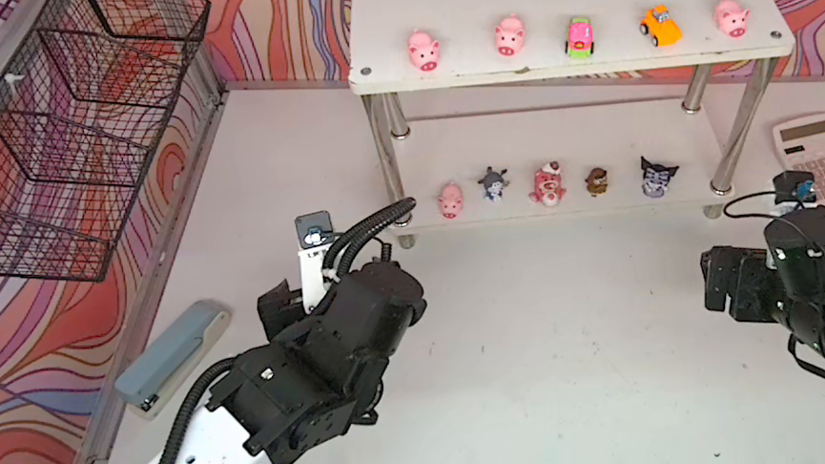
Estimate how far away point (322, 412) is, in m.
0.520
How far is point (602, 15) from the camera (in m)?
0.815
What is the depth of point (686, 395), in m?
0.889
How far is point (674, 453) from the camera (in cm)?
84.3
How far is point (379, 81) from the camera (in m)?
0.752
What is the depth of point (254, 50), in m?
1.216
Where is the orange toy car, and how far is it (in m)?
(664, 32), 0.775 m
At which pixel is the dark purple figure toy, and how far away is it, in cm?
(656, 177), 96.2 cm
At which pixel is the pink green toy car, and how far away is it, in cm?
(579, 44), 74.9 cm
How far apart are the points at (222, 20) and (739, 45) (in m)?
0.835
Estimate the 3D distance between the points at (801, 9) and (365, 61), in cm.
76.1
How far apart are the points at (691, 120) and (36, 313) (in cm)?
92.2
